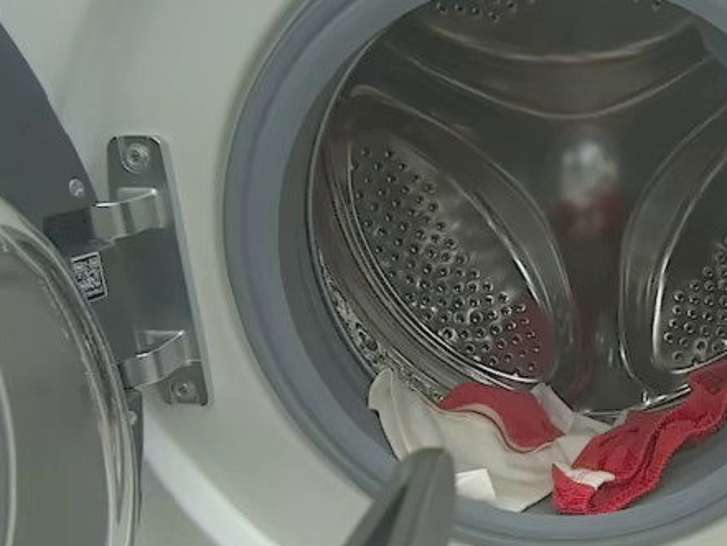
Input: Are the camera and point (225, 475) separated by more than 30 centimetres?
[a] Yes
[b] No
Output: a
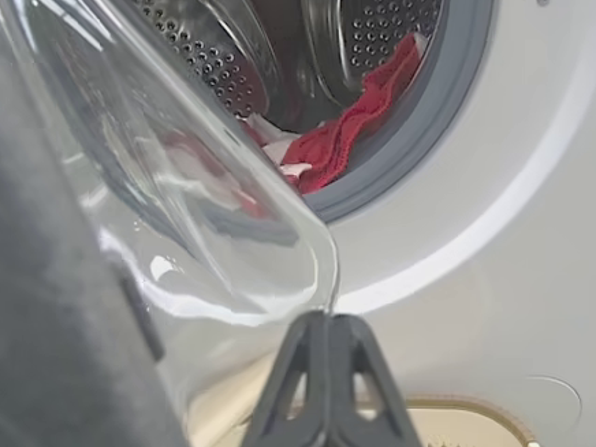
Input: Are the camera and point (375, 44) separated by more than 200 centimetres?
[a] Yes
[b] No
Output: b
